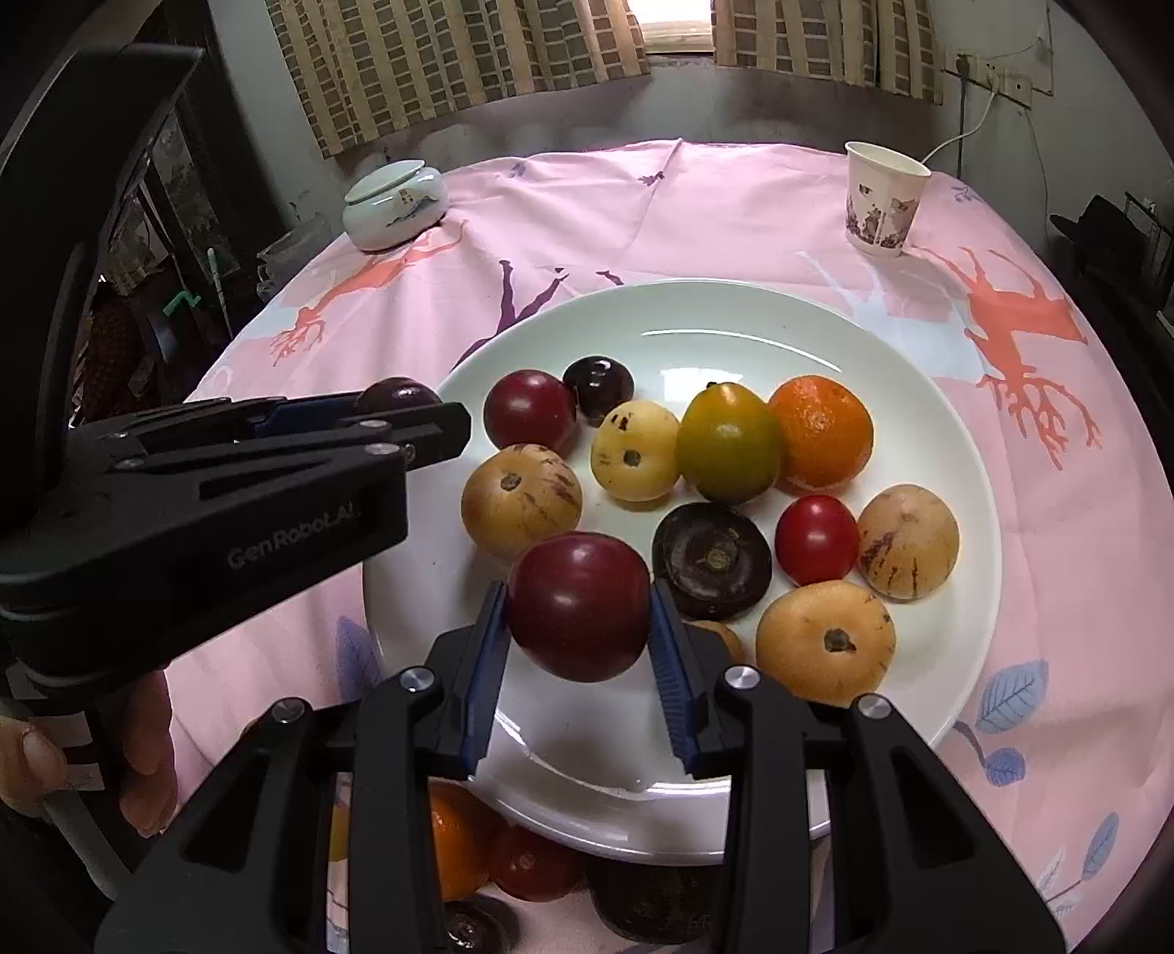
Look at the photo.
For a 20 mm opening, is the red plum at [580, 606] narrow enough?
no

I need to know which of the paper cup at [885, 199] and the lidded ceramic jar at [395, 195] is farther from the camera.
the lidded ceramic jar

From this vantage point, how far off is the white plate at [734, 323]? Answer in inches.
around 8.5 in

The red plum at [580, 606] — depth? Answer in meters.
around 0.102 m

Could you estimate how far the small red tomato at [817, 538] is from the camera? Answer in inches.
around 5.3 in

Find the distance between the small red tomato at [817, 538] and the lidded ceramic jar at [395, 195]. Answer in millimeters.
around 522 mm

